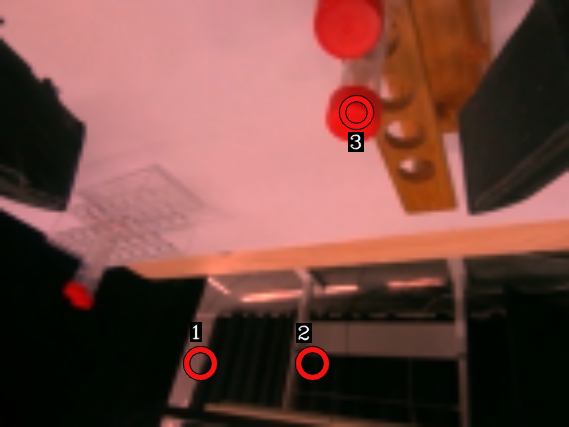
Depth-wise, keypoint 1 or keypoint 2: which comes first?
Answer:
Keypoint 2.
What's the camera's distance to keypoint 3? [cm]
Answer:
Around 14 cm.
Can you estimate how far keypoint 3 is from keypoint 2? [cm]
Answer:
Around 232 cm.
